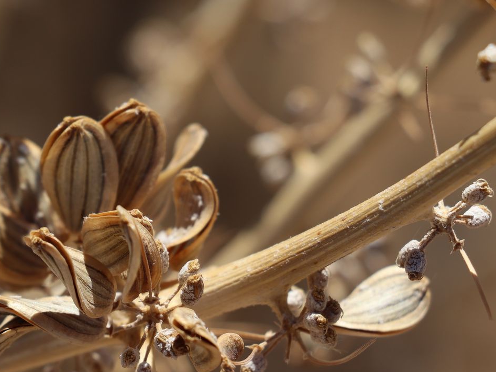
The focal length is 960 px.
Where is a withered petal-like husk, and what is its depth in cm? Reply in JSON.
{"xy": [52, 316], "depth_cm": 10.2}
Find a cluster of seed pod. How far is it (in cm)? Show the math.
Pixel: (447, 227)
Edges: (403, 268), (489, 187)
Size in pixels = √((489 − 403)² + (268 − 187)²) = 118 px
True size ≈ 1.2 cm
Distance from the camera = focal length × true size / size in pixels = 960 × 1.2 / 118 = 9.8 cm
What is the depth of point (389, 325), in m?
0.11
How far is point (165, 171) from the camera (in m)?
0.12
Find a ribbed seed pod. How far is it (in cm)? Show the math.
Pixel: (80, 170)
Edges: (78, 117), (80, 229)
Size in pixels = √((80 − 78)² + (229 − 117)²) = 112 px
True size ≈ 1.4 cm
Distance from the camera = focal length × true size / size in pixels = 960 × 1.4 / 112 = 12.0 cm
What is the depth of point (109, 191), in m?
0.12
